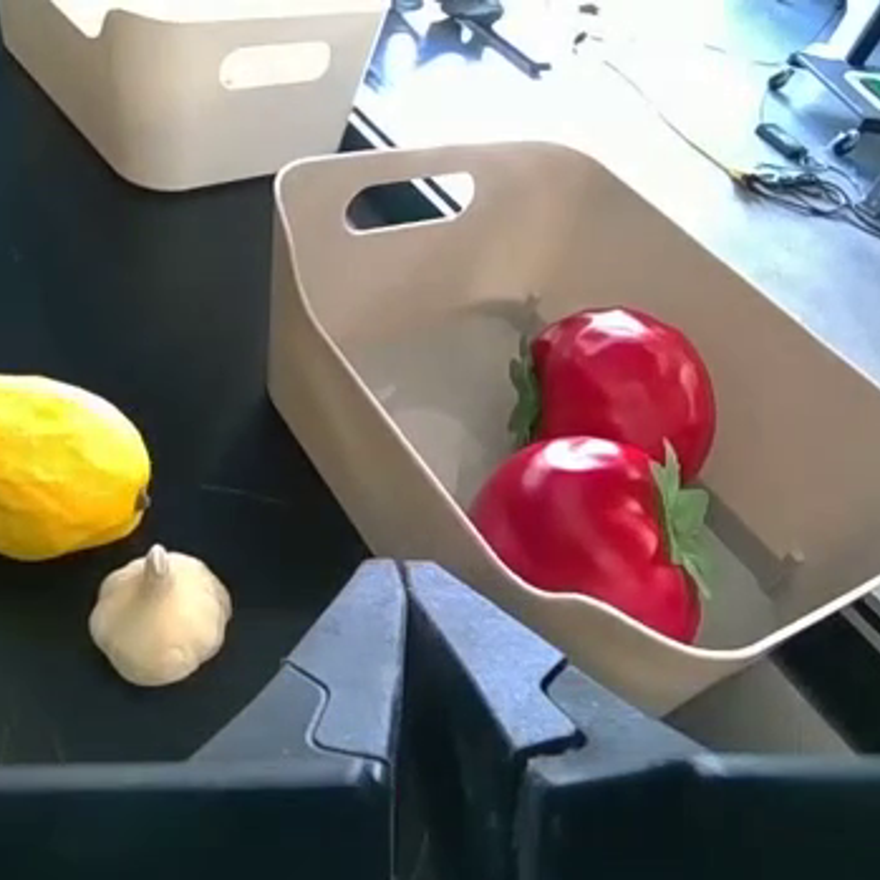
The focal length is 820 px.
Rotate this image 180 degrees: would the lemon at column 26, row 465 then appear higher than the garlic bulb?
No
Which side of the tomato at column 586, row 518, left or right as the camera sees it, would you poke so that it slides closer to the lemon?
Right
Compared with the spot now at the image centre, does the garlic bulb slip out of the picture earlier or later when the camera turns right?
Earlier
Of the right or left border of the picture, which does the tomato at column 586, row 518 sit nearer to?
Right
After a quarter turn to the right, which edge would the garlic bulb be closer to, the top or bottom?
Top
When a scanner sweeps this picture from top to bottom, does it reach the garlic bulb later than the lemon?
Yes
